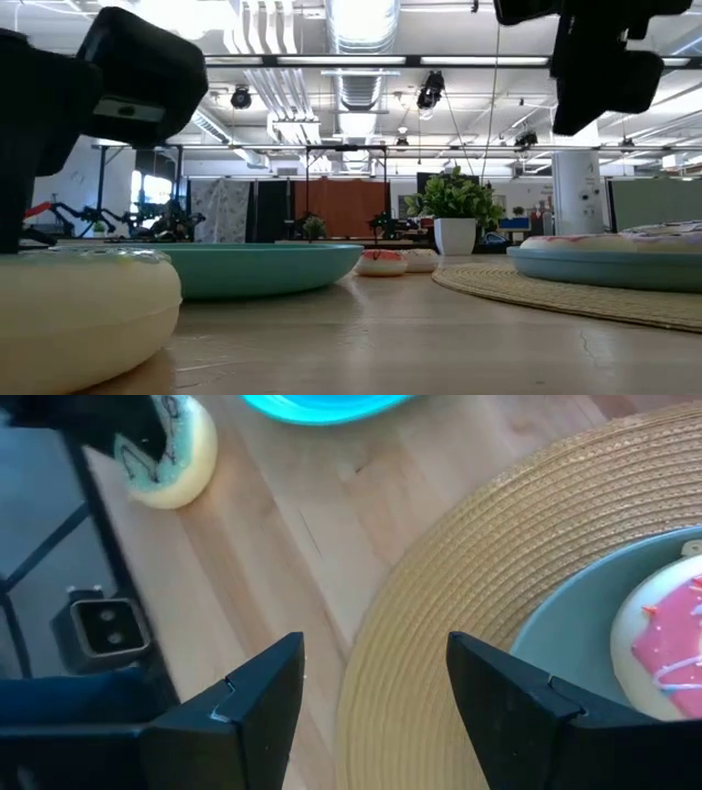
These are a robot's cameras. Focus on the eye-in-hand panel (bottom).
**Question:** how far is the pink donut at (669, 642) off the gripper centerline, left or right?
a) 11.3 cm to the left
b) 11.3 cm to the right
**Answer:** b

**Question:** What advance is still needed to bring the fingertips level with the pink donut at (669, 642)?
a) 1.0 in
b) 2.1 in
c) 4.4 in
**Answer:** a

